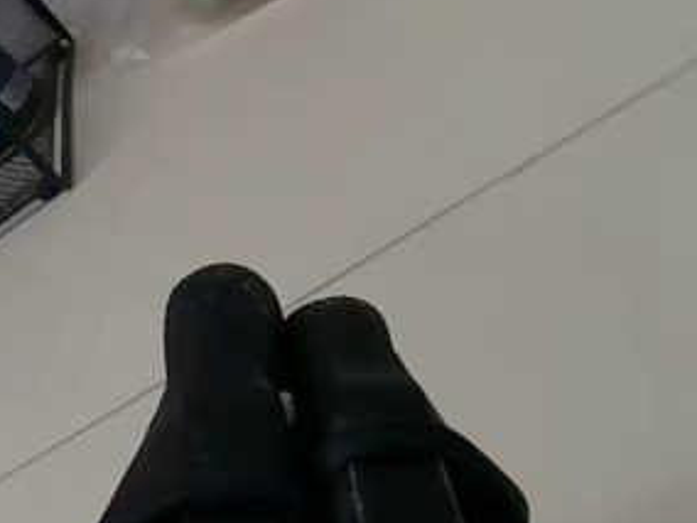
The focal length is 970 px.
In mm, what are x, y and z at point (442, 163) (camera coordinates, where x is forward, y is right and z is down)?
(289, 26, -28)

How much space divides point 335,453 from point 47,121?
450 millimetres

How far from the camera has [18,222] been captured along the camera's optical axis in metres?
0.434

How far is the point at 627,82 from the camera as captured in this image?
10.61 inches

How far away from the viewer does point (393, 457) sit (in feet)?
0.233

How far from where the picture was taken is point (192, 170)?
1.219 ft

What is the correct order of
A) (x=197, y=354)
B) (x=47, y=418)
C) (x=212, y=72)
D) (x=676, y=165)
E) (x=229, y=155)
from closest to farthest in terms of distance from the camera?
(x=197, y=354) < (x=676, y=165) < (x=47, y=418) < (x=229, y=155) < (x=212, y=72)

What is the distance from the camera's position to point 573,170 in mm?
257

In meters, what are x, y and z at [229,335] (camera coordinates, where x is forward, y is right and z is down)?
(0.088, -0.011, 0.007)

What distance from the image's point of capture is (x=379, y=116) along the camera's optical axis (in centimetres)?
32.5

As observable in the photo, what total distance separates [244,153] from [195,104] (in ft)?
0.218

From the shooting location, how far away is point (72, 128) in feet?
1.562

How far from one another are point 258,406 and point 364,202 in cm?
22.3

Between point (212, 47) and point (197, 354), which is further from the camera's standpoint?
point (212, 47)

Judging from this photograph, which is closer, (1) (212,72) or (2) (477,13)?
(2) (477,13)

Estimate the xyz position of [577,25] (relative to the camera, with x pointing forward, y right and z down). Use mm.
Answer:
(300, 66, -69)

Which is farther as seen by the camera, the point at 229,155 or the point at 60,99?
the point at 60,99

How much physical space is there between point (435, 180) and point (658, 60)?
65 mm

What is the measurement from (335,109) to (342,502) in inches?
11.27

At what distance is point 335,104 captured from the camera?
34.7 centimetres

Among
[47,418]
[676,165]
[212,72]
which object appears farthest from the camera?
[212,72]

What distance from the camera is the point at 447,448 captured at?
0.073 meters

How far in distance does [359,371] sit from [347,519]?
19 mm
